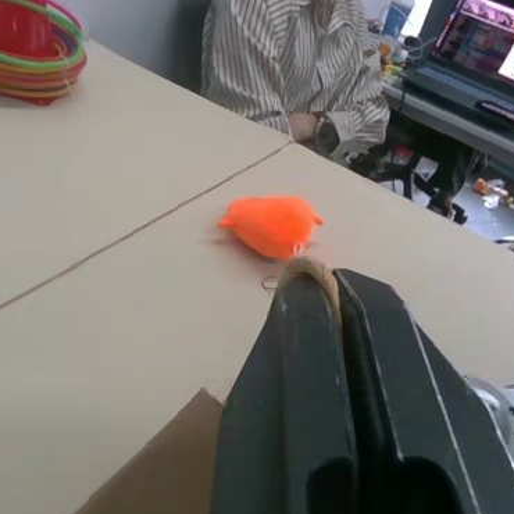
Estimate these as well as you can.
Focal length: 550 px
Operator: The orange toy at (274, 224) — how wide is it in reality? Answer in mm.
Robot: 78 mm
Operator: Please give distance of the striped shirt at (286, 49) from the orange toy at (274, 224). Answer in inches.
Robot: 25.5 in
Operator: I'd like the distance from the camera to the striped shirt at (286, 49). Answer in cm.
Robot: 104.3 cm
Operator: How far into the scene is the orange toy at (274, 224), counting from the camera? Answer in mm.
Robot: 504 mm
